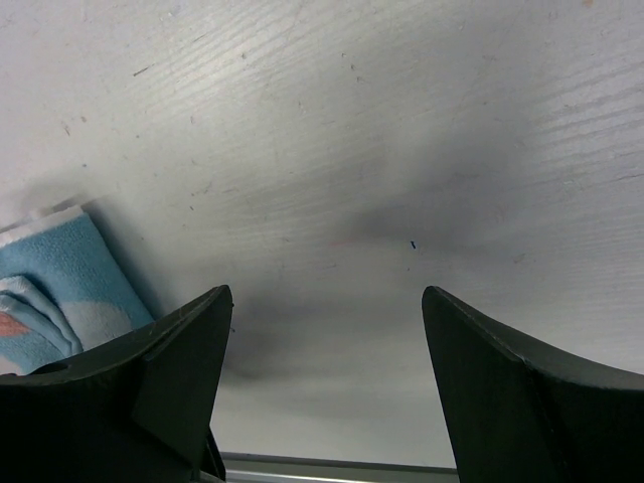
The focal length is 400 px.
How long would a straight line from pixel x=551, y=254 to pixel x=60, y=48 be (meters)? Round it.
0.23 m
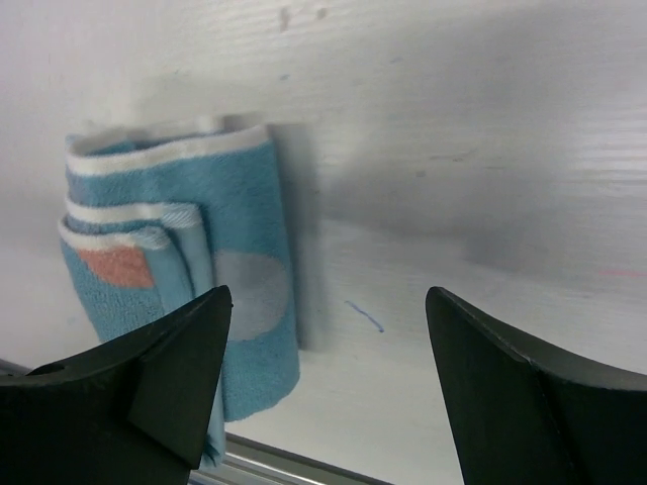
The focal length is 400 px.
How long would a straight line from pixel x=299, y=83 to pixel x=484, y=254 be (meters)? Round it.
0.10 m
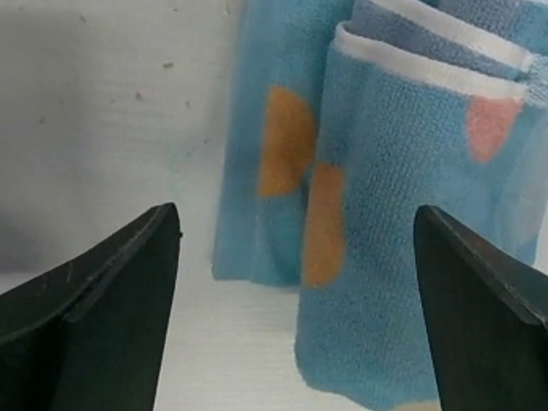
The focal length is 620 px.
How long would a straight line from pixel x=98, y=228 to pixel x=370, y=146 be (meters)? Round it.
0.12 m
